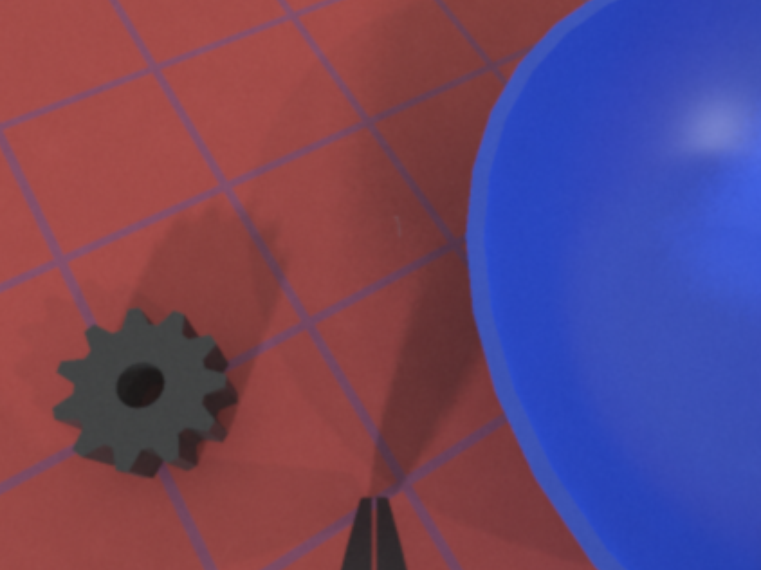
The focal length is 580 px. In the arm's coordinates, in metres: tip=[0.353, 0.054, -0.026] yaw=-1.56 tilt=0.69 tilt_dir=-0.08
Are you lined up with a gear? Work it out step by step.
Gear: pixel (128, 381)
Where the gripper would land, going straight down: (372, 507)
Offset right in the image: about -0.051 m
Offset up in the image: about 0.024 m
Image right, in the arm's axes = (cos(yaw), sin(yaw)) = (cos(-1.56), sin(-1.56)) = (0.011, -1.000)
Image up, in the arm's axes = (-sin(yaw), cos(yaw)) = (1.000, 0.011)
Move = offset right * image right + offset up * image up = -0.051 * (0.011, -1.000) + 0.024 * (1.000, 0.011) = (0.023, 0.051) m
Goal = tip + move = (0.353, 0.054) + (0.023, 0.051) = (0.376, 0.105) m
Length of the move = sqrt(0.023^2 + 0.051^2) = 0.056 m
Lined up (within 0.02 m)? 0.056 >= 0.02, so no
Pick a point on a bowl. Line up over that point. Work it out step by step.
Bowl: pixel (680, 296)
Where the gripper would land, going straight down: (372, 507)
Offset right in the image: about 0.075 m
Offset up in the image: about 0.050 m
Image right, in the arm's axes = (cos(yaw), sin(yaw)) = (cos(-1.56), sin(-1.56)) = (0.011, -1.000)
Image up, in the arm's axes = (-sin(yaw), cos(yaw)) = (1.000, 0.011)
Move = offset right * image right + offset up * image up = 0.075 * (0.011, -1.000) + 0.050 * (1.000, 0.011) = (0.051, -0.074) m
Goal = tip + move = (0.353, 0.054) + (0.051, -0.074) = (0.404, -0.020) m
Length of the move = sqrt(0.051^2 + (-0.074)^2) = 0.090 m
Lined up before moving (within 0.02 m)? 0.090 >= 0.02, so no
